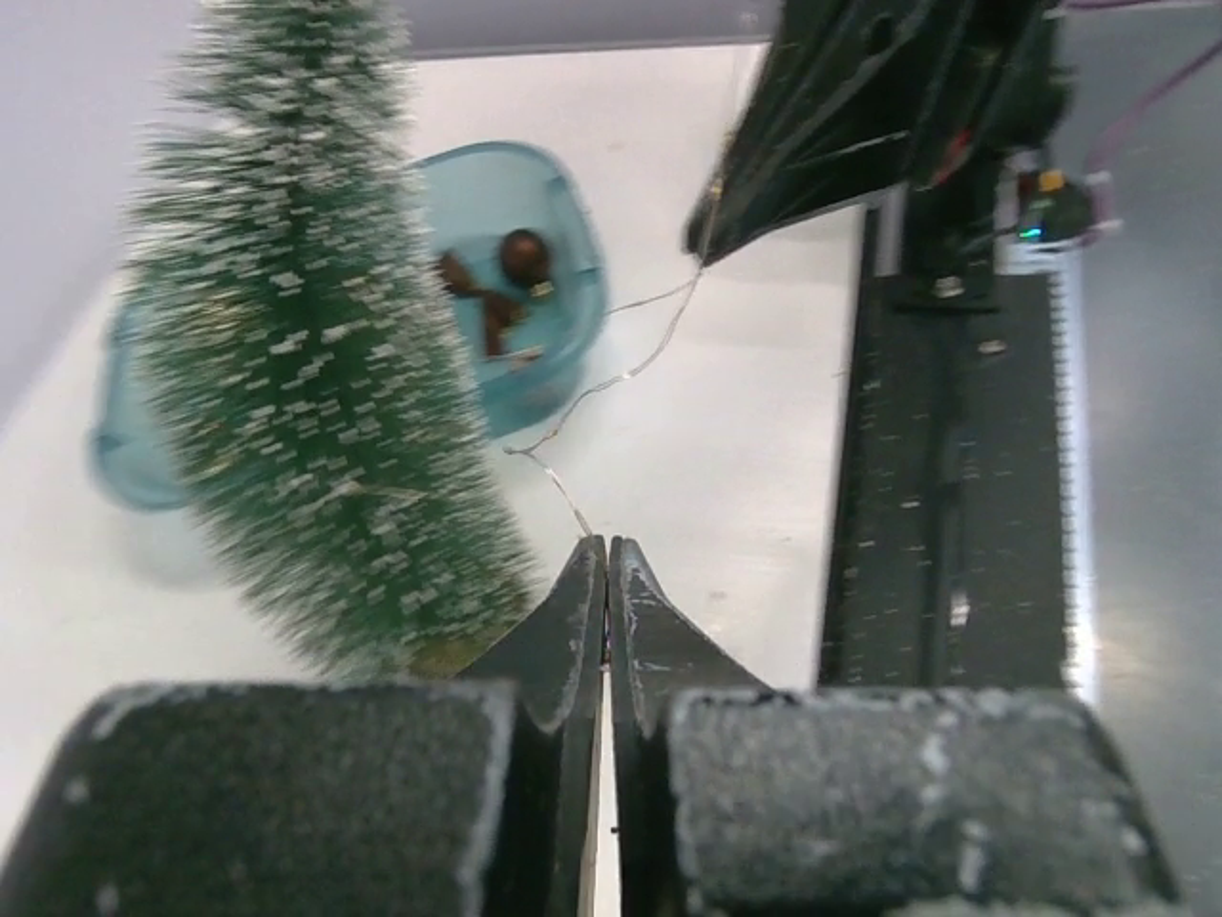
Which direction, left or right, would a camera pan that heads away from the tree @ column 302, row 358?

right

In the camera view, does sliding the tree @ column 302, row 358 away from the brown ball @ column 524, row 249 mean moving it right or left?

left

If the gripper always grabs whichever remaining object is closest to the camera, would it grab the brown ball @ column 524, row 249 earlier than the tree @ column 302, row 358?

no

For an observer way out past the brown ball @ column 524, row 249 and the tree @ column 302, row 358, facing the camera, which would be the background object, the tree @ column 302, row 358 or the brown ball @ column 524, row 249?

the tree

